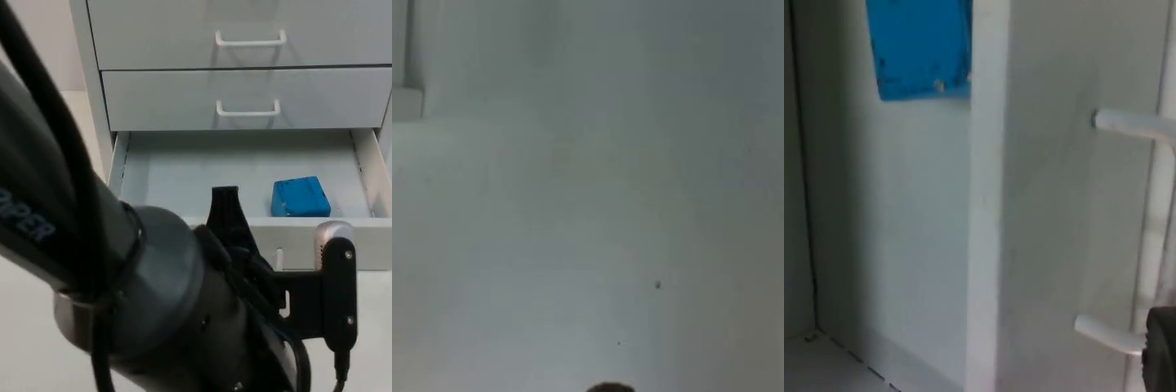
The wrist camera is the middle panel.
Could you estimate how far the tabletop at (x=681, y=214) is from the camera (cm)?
Somewhere near 31.4 cm.
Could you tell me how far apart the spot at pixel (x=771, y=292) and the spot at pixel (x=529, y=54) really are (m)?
I get 0.132 m.
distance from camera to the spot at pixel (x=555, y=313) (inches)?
I'd estimate 12.4 in.
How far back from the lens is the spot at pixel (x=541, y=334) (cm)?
The camera is 31.6 cm from the spot at pixel (x=541, y=334).
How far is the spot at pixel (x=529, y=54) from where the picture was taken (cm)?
It's about 31.6 cm away.
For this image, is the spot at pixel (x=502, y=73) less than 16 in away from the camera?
yes
